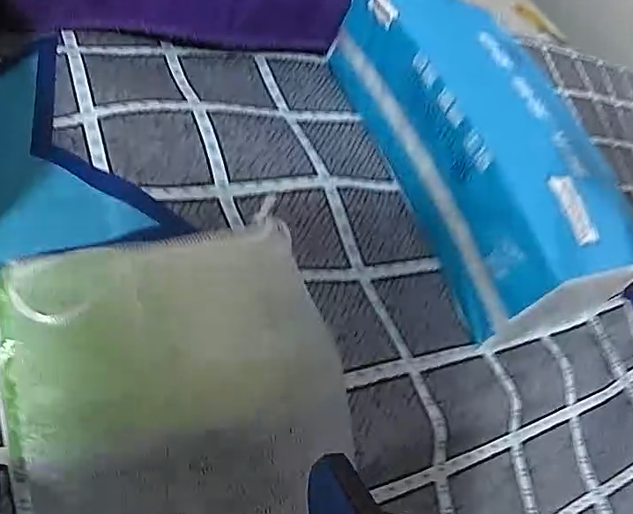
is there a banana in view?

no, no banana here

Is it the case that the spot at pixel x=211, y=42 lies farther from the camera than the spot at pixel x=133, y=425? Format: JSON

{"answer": true}

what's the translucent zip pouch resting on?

the checked cloth

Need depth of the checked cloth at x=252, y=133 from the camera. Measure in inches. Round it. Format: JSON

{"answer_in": 8}

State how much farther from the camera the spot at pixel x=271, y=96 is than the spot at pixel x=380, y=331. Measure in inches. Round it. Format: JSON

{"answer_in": 2}

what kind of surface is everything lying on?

A dark grey fabric with a grid of white lines.

